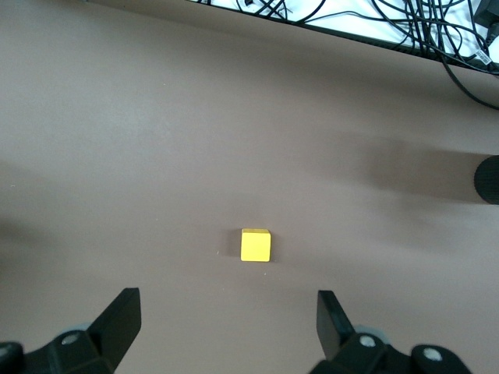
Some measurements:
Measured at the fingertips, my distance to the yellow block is 36 centimetres.
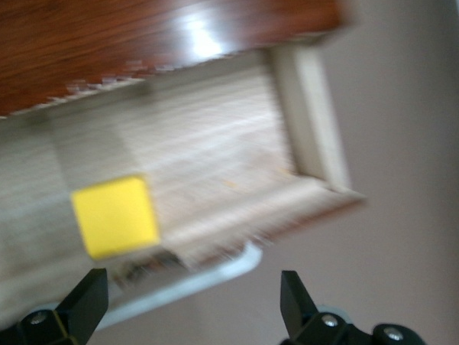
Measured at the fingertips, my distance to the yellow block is 8 centimetres.
